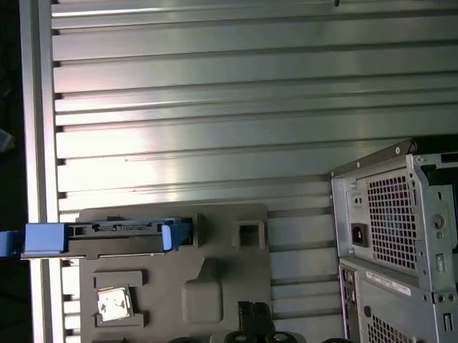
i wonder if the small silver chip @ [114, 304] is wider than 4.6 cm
nope
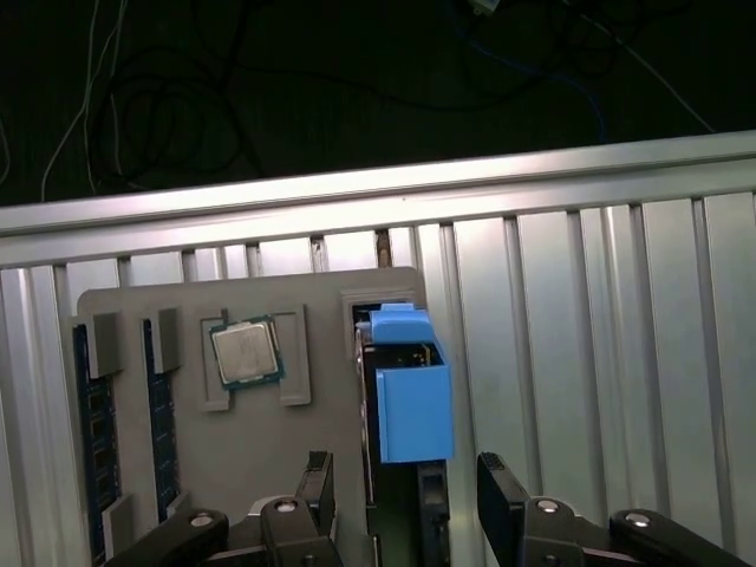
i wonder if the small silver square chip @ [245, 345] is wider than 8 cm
nope
